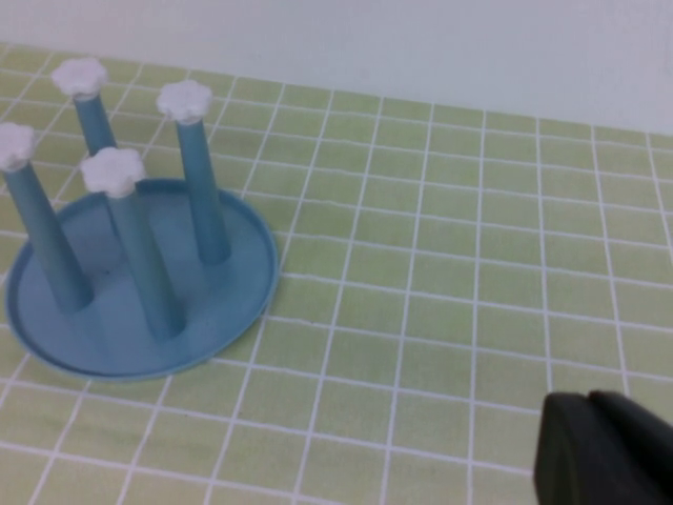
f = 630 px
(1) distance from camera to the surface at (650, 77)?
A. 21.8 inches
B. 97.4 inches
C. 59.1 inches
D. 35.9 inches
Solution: A. 21.8 inches
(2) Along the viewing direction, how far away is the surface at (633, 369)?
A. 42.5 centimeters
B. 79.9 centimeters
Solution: A. 42.5 centimeters
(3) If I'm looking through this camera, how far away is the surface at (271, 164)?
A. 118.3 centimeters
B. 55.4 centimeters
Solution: B. 55.4 centimeters
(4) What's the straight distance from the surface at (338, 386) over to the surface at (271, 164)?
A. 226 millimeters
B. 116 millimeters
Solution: A. 226 millimeters
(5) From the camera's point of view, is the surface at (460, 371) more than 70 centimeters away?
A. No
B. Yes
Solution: A. No
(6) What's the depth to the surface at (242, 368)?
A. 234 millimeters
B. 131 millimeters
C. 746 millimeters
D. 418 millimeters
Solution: D. 418 millimeters
